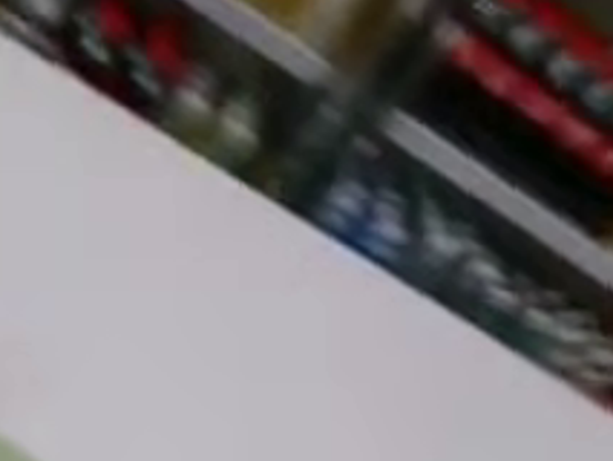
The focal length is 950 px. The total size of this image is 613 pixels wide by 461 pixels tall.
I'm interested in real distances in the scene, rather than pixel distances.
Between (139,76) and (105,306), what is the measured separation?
0.928 meters

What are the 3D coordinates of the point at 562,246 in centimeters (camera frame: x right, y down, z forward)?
(39.1, 2.4, 141.2)

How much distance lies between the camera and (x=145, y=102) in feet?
4.256

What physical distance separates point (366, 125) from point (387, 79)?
0.218ft

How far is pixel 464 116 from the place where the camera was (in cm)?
135.5

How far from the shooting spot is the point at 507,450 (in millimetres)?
518

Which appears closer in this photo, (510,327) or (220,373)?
(220,373)

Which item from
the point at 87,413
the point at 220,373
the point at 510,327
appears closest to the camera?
the point at 87,413

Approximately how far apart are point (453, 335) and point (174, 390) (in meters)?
0.257

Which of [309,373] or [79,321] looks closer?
[79,321]

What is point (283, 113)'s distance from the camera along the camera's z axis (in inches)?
53.60

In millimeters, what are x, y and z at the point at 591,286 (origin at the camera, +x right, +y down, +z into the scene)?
(530, 104, 1712)

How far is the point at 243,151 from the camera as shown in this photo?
4.401ft

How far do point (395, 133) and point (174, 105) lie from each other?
0.982ft

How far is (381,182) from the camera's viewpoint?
1539 mm

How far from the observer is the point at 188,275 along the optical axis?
1.511 ft

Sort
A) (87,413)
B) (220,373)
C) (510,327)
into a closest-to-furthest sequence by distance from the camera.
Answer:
(87,413) < (220,373) < (510,327)

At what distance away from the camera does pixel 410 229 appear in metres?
1.476

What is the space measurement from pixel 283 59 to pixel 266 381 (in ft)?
2.944

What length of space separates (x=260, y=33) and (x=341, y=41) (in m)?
0.106

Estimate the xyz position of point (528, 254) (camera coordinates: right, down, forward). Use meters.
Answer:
(0.402, 0.044, 1.681)

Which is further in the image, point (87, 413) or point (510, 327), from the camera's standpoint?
point (510, 327)

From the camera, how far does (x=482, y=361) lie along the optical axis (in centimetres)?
59.2
